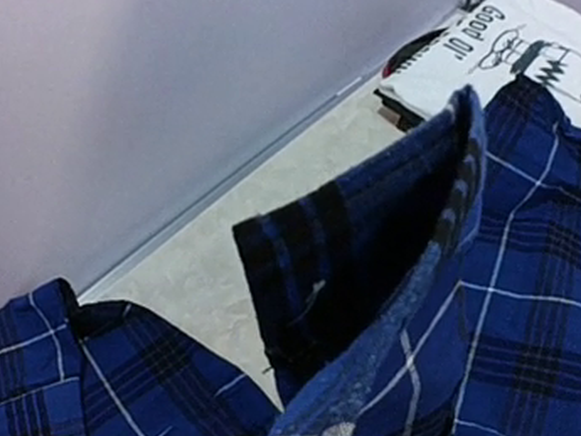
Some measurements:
**Is distance camera to pixel (118, 132) smaller than 70 cm?**
yes

**Is pixel (514, 108) nearer to the point the photo was taken from than pixel (234, 143)?**
yes

**Is pixel (575, 211) nearer to the point the photo was taken from than pixel (81, 14)?**
no

**Give me the range from the camera to pixel (502, 300). Report lengths in centimetres.**
about 44.3 cm

**From the camera, how far is pixel (149, 34) in centimetres?**
about 44.1 cm

